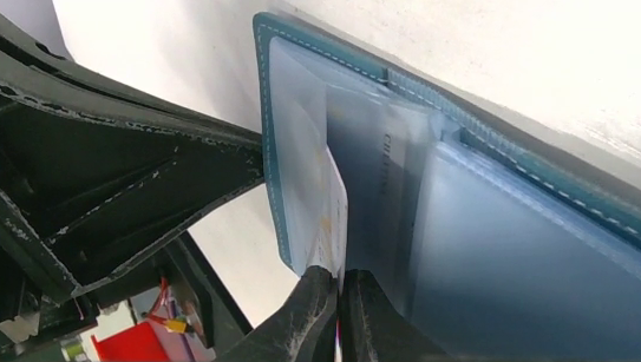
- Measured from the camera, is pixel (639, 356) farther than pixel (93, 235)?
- No
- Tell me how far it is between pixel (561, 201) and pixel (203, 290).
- Around 32.2 cm
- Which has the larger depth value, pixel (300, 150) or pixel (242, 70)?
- Pixel (242, 70)
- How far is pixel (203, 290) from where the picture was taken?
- Around 37.6 cm
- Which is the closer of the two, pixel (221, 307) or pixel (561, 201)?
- Pixel (561, 201)
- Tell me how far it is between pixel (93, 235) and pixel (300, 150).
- Around 7.7 cm
